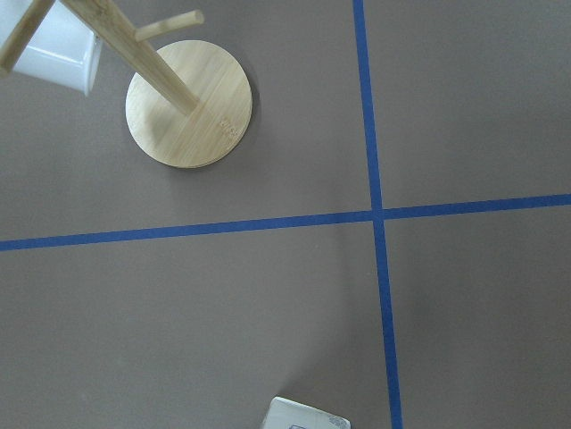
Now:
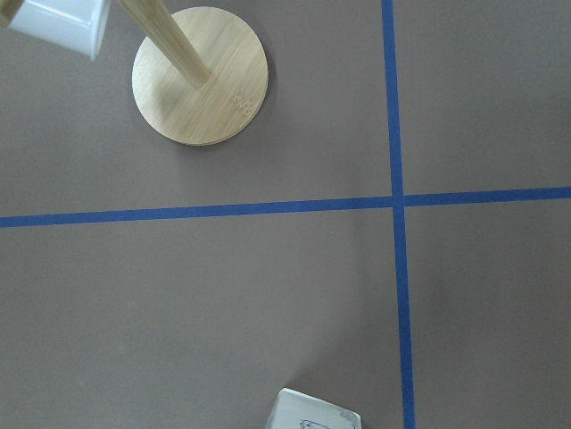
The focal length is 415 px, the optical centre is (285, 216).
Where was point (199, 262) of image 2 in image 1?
[192, 278]
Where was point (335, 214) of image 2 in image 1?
[319, 228]
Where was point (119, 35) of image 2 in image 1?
[112, 68]
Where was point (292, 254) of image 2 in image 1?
[279, 267]
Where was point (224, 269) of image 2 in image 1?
[215, 284]
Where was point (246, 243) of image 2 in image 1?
[236, 258]
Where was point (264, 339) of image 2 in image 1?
[255, 349]
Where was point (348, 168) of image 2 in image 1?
[330, 185]
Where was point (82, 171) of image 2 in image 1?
[80, 195]
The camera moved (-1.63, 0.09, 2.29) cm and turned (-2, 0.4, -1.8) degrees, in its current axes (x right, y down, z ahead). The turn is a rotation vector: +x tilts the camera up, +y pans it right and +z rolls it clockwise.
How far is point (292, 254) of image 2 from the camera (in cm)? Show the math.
In image 1: (279, 267)
Lens distortion: small
With the camera's turn undone = (279, 267) rotated by (2, -0.4, 1.8) degrees = (275, 252)
Parallax in x = 275 - 292 = -17 px
Pixels from centre = 275 - 285 = -10 px
Depth = (focal length * move right - pixels from centre * move ahead) / parallax = (415 * (-1.63) - (-10) * 2.29) / (-17) = (-676.45 - (-22.9)) / (-17) = -653.55 / (-17) = 38.4 cm
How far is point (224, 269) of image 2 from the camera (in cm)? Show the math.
In image 1: (215, 284)
Lens distortion: small
With the camera's turn undone = (215, 284) rotated by (2, -0.4, 1.8) degrees = (211, 267)
Parallax in x = 211 - 224 = -13 px
Pixels from centre = 211 - 285 = -74 px
Depth = (focal length * move right - pixels from centre * move ahead) / parallax = (415 * (-1.63) - (-74) * 2.29) / (-13) = (-676.45 - (-169.46)) / (-13) = -506.99 / (-13) = 39.0 cm
